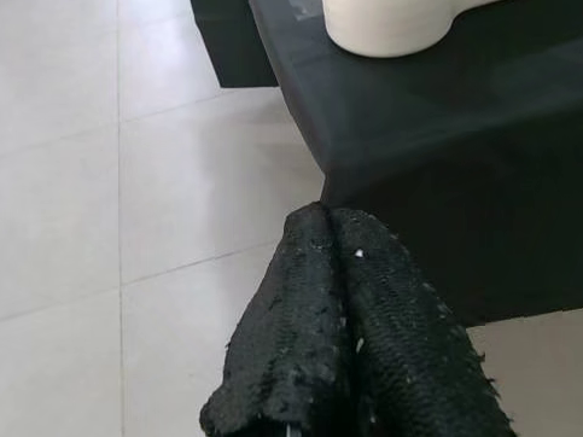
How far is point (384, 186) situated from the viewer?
0.629 feet

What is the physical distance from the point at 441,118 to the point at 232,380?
6.12 inches

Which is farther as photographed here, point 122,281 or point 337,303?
point 122,281

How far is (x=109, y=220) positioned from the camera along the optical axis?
1154 millimetres

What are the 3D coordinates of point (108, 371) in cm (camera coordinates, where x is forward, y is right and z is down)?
(92.8, -34.1, 28.5)

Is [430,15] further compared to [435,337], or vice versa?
[430,15]

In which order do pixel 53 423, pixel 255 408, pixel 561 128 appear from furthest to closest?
pixel 53 423
pixel 561 128
pixel 255 408

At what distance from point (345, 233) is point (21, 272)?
1175 millimetres

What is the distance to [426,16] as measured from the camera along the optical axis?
201 mm

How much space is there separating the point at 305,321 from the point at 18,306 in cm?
113.6

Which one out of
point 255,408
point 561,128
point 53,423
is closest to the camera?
point 255,408

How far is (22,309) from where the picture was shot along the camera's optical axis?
1024 mm

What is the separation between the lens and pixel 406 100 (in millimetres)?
198

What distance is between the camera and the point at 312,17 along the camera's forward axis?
0.833ft

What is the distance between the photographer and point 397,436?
0.057 m

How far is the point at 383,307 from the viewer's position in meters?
0.065

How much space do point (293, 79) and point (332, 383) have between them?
0.603 feet

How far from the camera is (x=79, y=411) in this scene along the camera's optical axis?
2.911 ft

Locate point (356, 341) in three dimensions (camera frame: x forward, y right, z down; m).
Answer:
(0.065, 0.009, 0.016)

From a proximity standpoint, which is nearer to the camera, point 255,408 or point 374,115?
point 255,408

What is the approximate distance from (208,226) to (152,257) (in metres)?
0.138

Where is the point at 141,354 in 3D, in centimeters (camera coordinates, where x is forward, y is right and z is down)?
(94.1, -28.3, 25.7)
